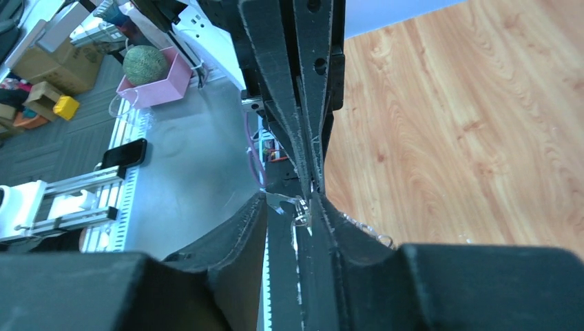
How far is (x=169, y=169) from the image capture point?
2.377 ft

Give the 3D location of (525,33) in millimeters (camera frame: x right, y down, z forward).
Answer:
(468, -257, 578)

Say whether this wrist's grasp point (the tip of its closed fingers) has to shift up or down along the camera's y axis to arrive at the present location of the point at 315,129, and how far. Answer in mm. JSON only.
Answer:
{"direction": "up", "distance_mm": 39}

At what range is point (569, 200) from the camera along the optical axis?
0.434 meters

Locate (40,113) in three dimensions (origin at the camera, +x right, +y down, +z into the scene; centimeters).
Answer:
(-215.1, -43.6, 253.6)

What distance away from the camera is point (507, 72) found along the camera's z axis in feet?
1.823

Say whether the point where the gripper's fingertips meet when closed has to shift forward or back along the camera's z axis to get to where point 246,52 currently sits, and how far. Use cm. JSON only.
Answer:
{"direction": "forward", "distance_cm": 3.7}

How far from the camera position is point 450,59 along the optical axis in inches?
23.91

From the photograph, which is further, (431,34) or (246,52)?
(431,34)

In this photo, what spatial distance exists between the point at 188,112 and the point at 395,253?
823 millimetres

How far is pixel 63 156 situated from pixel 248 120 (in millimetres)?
2327

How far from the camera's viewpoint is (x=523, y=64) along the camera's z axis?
55.1 centimetres

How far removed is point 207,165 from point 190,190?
70 mm

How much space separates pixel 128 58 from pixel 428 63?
2.439 feet

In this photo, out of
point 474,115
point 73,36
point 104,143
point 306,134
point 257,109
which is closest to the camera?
point 306,134

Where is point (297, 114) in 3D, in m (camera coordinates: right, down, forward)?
(0.005, -0.030, 0.176)

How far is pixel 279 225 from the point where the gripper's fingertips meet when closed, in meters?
0.424

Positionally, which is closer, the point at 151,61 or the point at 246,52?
the point at 246,52

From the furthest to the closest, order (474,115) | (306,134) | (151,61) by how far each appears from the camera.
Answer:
(151,61) → (474,115) → (306,134)

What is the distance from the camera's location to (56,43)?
1.937 feet

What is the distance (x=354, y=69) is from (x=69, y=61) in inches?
109.14

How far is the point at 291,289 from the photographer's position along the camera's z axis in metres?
0.502

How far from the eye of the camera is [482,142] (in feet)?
1.682

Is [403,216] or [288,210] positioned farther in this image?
[288,210]

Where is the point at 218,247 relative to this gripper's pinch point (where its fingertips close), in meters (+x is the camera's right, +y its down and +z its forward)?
(-0.013, 0.005, -0.069)

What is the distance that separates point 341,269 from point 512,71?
67.2 cm

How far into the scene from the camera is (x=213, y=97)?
790 millimetres
